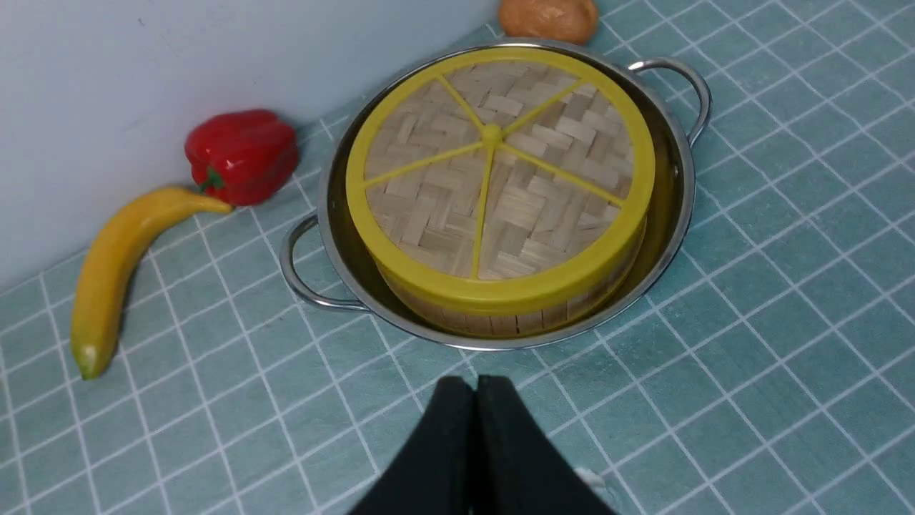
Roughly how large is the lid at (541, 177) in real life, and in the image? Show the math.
Physical span ≈ 21.2 cm
Edges: (347, 190), (654, 170)
Span in pixels = √((654 − 347)² + (190 − 170)²) = 308 px
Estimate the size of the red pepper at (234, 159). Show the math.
Physical span ≈ 8.8 cm
Edges: (191, 167), (296, 148)
Span in pixels = √((296 − 191)² + (167 − 148)²) = 107 px
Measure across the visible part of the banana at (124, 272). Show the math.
Physical span ≈ 15.4 cm
Edges: (70, 341), (189, 191)
Span in pixels = √((189 − 70)² + (341 − 191)²) = 191 px
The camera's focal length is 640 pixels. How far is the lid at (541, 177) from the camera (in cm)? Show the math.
Distance = focal length × physical span ÷ span in pixels = 640 × 21.2 ÷ 308 = 44.1 cm
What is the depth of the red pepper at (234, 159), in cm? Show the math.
Distance = focal length × physical span ÷ span in pixels = 640 × 8.8 ÷ 107 = 52.6 cm
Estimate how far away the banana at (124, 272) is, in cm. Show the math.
Distance = focal length × physical span ÷ span in pixels = 640 × 15.4 ÷ 191 = 51.6 cm
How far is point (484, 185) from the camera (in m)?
0.427
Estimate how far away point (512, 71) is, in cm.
47.9
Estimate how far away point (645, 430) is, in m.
0.444
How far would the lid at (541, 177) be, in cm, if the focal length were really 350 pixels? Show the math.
Distance = focal length × physical span ÷ span in pixels = 350 × 21.2 ÷ 308 = 24.1 cm
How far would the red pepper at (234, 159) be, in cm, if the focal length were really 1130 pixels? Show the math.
Distance = focal length × physical span ÷ span in pixels = 1130 × 8.8 ÷ 107 = 92.9 cm
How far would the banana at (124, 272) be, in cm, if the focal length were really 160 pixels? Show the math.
Distance = focal length × physical span ÷ span in pixels = 160 × 15.4 ÷ 191 = 12.9 cm
